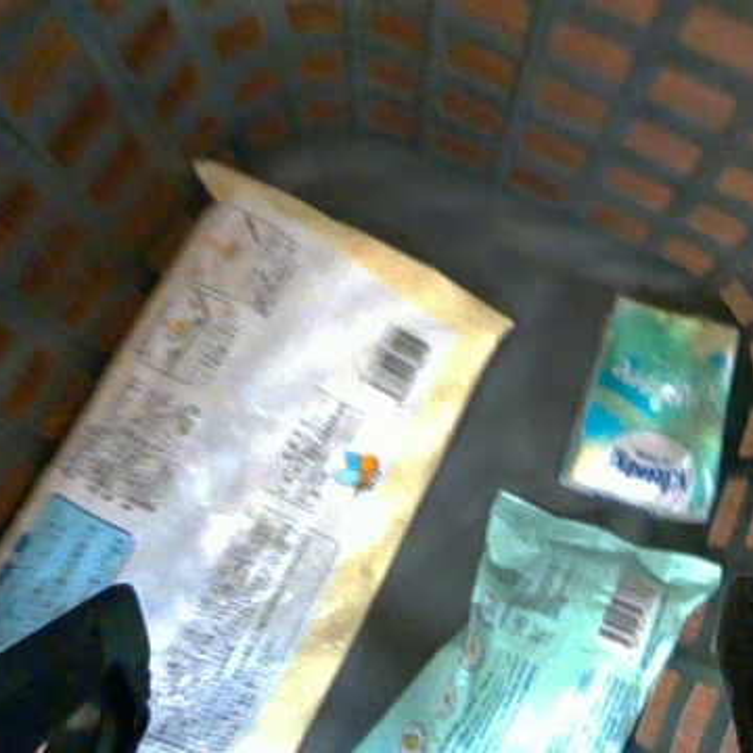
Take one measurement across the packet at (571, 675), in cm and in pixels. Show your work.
True size ≈ 6.3 cm
Edges: (470, 619), (638, 713)
Size in pixels = √((638 − 470)² + (713 − 619)²) = 193 px
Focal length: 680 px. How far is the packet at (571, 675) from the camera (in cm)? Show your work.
Distance = focal length × true size / size in pixels = 680 × 6.3 / 193 = 22.2 cm
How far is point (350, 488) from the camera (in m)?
0.248
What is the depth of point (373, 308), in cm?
25.6
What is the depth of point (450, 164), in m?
0.290
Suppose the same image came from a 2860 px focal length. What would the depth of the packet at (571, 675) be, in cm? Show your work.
Distance = focal length × true size / size in pixels = 2860 × 6.3 / 193 = 93.4 cm
